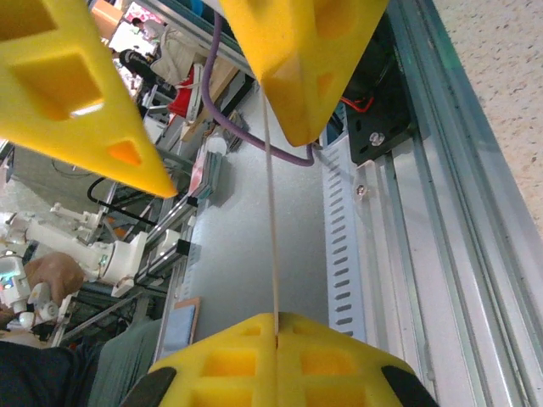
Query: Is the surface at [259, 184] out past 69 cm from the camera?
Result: no
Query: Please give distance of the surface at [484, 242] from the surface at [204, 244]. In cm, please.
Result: 47.4 cm
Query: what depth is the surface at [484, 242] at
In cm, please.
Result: 20.8 cm
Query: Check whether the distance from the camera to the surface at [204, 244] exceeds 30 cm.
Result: yes
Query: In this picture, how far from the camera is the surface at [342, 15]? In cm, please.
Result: 7.4 cm
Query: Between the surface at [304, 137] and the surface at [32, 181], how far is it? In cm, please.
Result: 386.3 cm
